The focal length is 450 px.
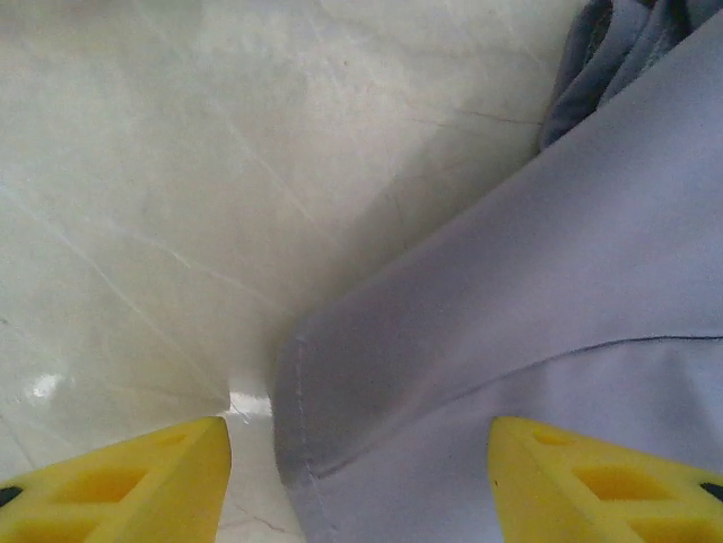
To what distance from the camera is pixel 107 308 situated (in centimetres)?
8.8

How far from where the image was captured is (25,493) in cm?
6.2

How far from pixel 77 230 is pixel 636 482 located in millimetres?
105

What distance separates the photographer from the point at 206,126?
0.083 metres

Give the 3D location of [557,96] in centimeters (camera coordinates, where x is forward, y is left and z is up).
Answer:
(9.9, -4.5, 4.0)

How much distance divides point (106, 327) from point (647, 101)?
4.26 inches

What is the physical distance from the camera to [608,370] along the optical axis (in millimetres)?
111

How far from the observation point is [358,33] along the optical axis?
8.5 centimetres

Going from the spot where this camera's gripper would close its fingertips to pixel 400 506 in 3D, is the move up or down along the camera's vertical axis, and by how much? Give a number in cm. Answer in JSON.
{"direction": "down", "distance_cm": 2.5}

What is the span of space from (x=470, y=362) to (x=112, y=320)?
0.245 feet

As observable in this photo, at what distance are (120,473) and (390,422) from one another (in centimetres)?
5.2

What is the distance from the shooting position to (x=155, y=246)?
0.087 meters

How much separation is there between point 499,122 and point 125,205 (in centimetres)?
8.0

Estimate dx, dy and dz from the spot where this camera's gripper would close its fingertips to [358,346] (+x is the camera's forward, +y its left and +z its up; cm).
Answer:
(0.0, 0.0, 2.0)

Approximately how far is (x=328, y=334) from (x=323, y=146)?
39mm

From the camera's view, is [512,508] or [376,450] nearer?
[512,508]

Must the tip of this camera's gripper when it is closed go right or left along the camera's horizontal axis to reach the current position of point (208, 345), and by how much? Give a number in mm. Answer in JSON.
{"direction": "left", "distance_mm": 33}

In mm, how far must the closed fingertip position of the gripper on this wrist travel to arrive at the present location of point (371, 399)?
9

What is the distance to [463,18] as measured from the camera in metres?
0.089

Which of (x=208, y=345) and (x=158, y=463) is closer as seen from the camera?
(x=158, y=463)

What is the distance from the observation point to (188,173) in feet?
0.277

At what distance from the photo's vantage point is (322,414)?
0.098 metres

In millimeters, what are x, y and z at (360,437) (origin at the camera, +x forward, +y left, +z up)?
(98, -1, -36)

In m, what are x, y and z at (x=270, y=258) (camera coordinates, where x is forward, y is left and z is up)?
(0.094, 0.018, 0.003)
